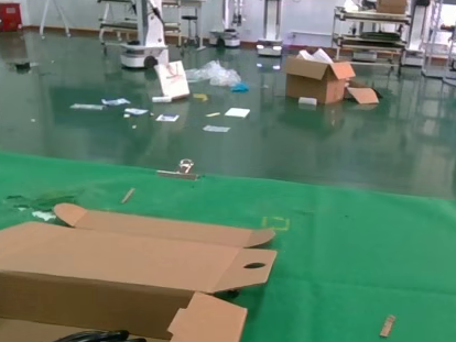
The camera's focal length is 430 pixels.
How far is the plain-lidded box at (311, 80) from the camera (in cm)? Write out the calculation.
Real size ~ 59.0 cm
Opposite edges: (286, 78), (344, 84)
Apparent size = sqrt((344 - 286)**2 + (84 - 78)**2) = 58 px
Distance from the camera = focal length * real size / apparent size = 430 * 59.0 / 58 = 437.4 cm
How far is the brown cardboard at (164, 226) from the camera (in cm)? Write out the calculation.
Real size ~ 29.6 cm
Opposite edges: (56, 213), (269, 240)
Apparent size = sqrt((269 - 56)**2 + (240 - 213)**2) = 215 px
Distance from the camera = focal length * real size / apparent size = 430 * 29.6 / 215 = 59.2 cm
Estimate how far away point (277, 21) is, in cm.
615.9
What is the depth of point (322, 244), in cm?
58.1
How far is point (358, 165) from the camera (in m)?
2.996
